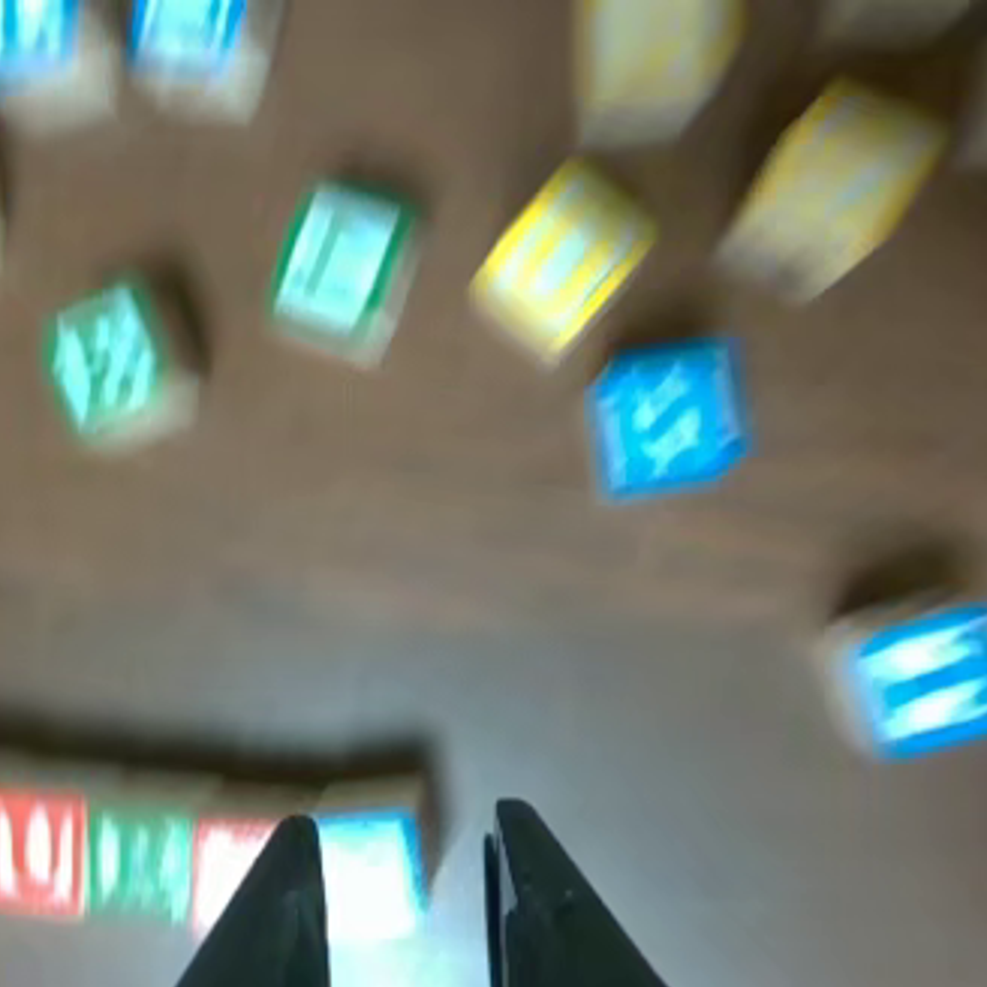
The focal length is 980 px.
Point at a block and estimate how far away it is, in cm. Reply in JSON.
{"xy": [850, 167], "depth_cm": 23.4}
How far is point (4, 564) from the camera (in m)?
0.304
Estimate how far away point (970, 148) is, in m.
0.257
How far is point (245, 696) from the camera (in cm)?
29.3
